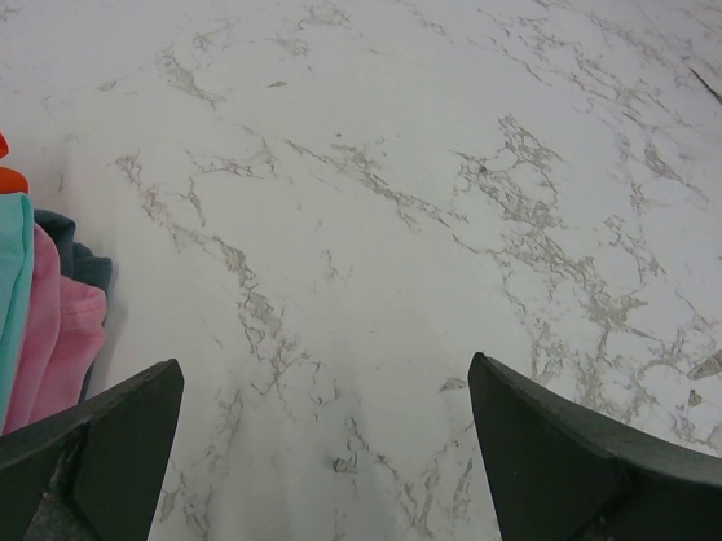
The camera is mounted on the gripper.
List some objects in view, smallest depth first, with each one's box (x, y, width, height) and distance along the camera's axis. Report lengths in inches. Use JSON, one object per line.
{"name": "pink cloth", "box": [3, 224, 58, 211], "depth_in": 7.8}
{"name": "pink cloth", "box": [30, 276, 76, 147], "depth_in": 8.5}

